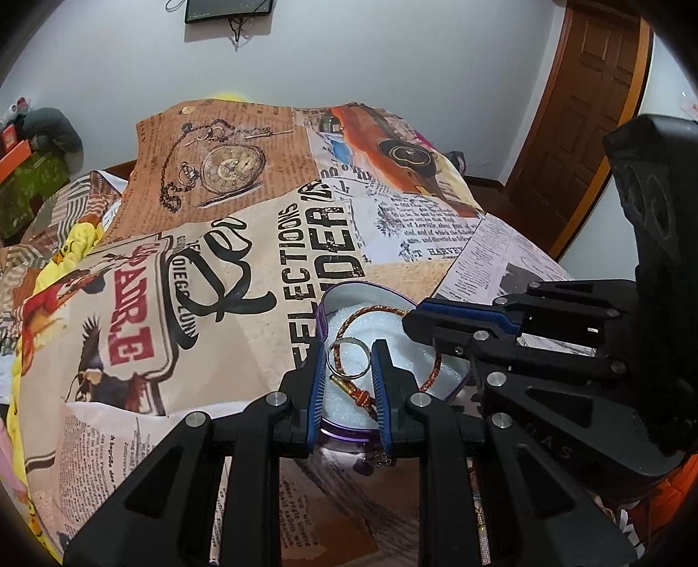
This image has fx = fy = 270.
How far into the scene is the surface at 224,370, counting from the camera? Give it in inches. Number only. 5.8
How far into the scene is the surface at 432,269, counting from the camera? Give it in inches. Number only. 9.7
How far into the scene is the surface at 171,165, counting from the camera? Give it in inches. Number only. 15.5
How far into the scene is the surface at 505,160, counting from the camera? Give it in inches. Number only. 70.9
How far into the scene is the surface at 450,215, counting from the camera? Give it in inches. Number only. 12.5
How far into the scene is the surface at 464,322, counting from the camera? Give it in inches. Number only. 4.6
